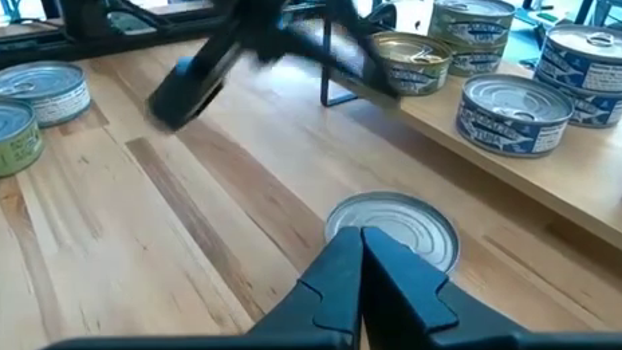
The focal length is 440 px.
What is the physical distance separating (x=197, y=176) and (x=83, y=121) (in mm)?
155

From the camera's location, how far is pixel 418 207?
0.333 m

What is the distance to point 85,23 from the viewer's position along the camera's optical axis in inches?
21.46

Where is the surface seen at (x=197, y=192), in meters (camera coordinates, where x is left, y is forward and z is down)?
(0.090, 0.353, 0.014)

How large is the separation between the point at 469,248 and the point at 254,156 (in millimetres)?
199

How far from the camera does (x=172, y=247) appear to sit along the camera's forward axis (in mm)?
304

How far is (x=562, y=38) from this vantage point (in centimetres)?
37.4

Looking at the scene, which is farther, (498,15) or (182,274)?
(498,15)

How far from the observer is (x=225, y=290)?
27.6 cm

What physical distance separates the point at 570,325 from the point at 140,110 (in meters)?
0.421

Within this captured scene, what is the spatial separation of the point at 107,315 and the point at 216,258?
0.072 m

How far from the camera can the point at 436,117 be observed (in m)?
0.378

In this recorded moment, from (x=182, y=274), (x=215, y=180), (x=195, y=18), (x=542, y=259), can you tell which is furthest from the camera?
(x=195, y=18)

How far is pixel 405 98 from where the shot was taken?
40.5 cm

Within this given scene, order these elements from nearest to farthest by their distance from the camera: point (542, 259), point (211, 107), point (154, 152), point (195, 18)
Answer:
point (542, 259) < point (154, 152) < point (211, 107) < point (195, 18)

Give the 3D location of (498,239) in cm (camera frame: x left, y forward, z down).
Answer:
(-14.0, 32.3, 4.8)

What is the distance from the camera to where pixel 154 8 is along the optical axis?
68.0 cm

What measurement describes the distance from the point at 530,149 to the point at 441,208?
80 mm

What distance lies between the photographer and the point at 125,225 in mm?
318

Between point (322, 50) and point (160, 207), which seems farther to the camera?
point (160, 207)

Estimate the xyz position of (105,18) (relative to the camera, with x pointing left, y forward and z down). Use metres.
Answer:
(0.263, 0.562, -0.201)

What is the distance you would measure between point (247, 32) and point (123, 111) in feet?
0.957

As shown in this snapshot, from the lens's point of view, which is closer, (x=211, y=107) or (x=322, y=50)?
(x=322, y=50)
